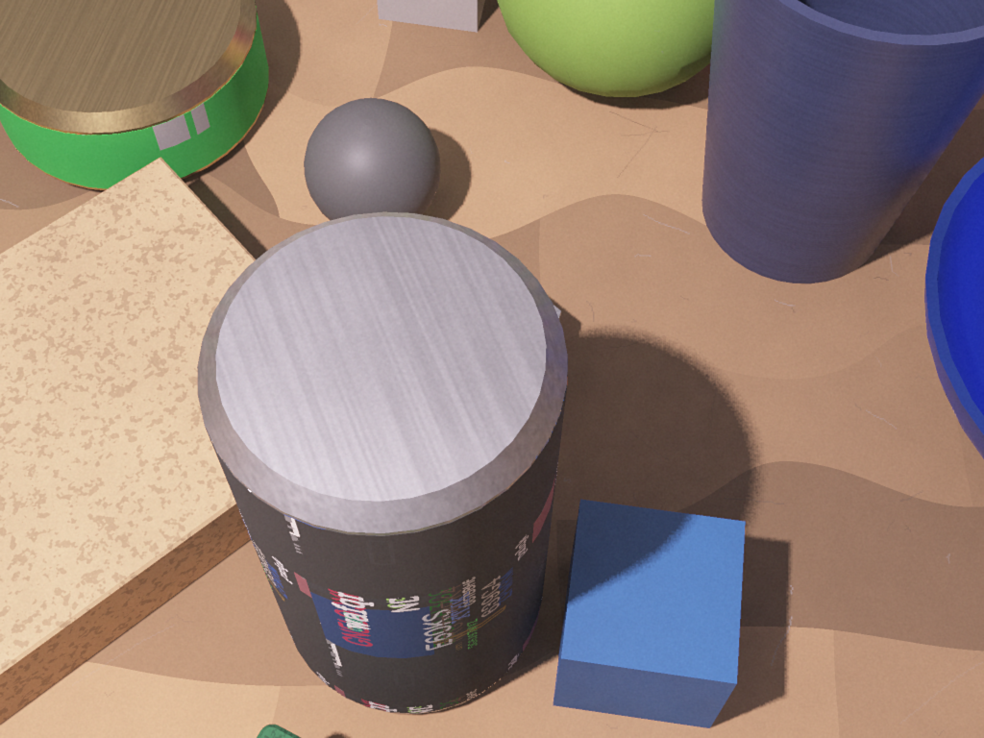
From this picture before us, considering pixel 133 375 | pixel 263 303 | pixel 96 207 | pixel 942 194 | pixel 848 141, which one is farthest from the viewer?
pixel 942 194

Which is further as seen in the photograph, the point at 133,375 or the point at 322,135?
the point at 322,135

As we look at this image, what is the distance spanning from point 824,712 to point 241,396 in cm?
17.7

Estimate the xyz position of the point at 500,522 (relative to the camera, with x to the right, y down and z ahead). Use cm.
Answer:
(0.1, 2.7, 22.7)

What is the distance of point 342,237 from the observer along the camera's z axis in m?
0.237

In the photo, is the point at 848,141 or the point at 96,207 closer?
the point at 848,141

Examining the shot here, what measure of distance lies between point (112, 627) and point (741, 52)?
0.209m

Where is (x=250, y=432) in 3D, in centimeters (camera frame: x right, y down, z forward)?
(-4.1, 1.1, 21.7)

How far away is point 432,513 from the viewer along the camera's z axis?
213 millimetres

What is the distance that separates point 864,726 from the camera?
31.5 centimetres

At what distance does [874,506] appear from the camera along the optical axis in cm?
34.4

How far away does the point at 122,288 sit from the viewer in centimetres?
34.7

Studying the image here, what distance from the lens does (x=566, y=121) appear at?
0.410 m

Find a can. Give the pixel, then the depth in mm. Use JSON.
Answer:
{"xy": [392, 449], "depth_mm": 216}

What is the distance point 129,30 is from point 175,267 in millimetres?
81

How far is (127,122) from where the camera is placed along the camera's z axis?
0.366 metres

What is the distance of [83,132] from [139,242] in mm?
39

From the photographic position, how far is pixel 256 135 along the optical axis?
1.331 feet
